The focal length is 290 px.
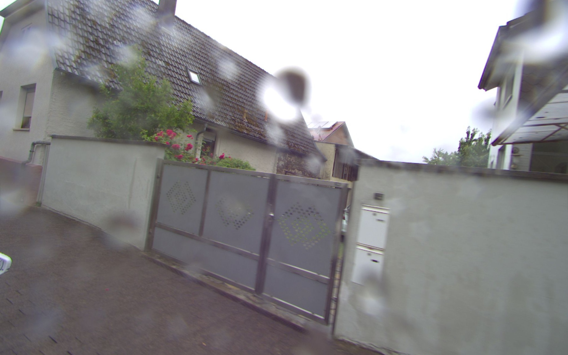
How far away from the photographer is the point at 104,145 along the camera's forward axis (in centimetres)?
606

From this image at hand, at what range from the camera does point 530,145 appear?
6.46 m

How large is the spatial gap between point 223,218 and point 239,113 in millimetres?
10208

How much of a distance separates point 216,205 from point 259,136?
373 inches

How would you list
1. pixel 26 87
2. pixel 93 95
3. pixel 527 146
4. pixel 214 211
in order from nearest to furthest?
pixel 214 211 → pixel 527 146 → pixel 93 95 → pixel 26 87

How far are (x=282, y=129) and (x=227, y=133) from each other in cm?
460

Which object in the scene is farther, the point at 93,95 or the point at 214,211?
the point at 93,95

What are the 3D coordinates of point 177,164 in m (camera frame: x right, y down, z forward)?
(-2.11, -0.40, 5.75)

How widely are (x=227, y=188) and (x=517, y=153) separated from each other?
21.4 feet

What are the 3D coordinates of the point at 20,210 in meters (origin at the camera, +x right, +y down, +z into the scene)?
(-6.30, 0.58, 6.94)

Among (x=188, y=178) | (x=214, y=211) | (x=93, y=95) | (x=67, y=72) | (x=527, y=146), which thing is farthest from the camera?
(x=93, y=95)

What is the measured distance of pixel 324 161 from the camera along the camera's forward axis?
1796 centimetres

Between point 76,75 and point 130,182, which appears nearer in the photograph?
point 130,182

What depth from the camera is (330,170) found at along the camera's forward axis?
58.2 feet

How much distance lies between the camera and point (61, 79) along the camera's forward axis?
7920 millimetres

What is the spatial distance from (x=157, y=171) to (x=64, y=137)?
3.72m

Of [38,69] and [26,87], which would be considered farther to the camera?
[26,87]

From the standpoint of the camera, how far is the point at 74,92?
26.9 ft

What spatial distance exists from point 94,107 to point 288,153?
9.06 meters

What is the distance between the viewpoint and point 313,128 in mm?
36622

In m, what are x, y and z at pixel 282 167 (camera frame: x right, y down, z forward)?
(-0.12, -0.90, 15.21)

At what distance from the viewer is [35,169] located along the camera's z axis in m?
7.67

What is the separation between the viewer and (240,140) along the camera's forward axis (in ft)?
42.8
